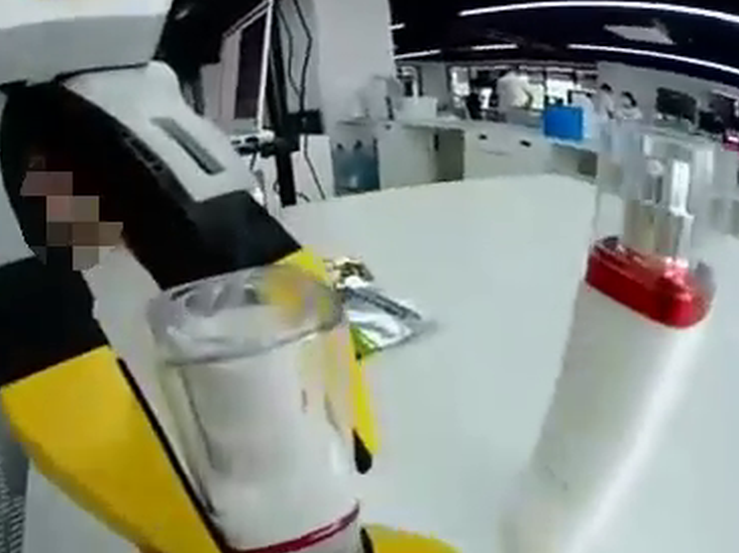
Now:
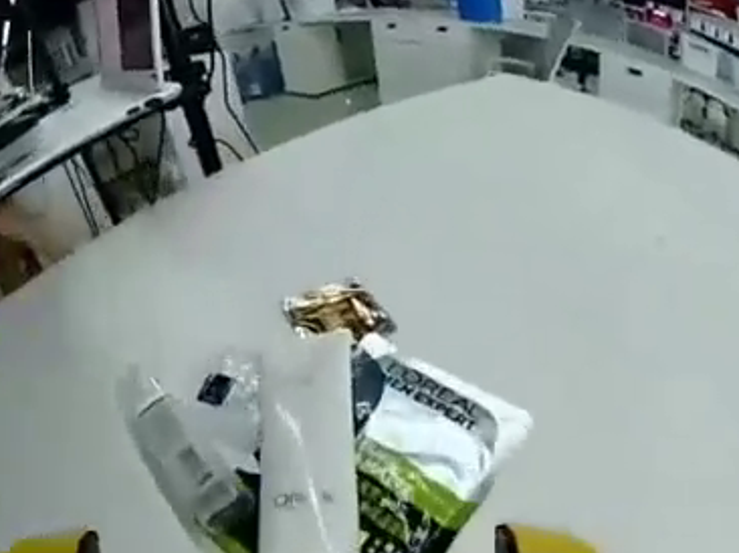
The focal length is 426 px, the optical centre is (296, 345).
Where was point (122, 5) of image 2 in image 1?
[242, 72]
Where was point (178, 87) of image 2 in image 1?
[272, 135]
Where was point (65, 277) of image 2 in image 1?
hidden
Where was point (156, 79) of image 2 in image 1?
[256, 125]
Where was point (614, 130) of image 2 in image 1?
hidden
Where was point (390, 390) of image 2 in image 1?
[355, 298]
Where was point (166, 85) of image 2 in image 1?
[263, 131]
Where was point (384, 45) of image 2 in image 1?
[474, 155]
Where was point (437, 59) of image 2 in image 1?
[518, 172]
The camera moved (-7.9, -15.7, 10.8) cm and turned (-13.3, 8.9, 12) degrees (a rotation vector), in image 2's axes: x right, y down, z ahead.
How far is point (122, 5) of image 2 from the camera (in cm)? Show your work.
Same point in image 1: (242, 72)
Lens distortion: too large to triangulate
Estimated depth ≈ 41.8 cm
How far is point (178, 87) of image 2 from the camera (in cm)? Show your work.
Same point in image 1: (272, 135)
Lens distortion: too large to triangulate
Estimated depth ≈ 44.6 cm
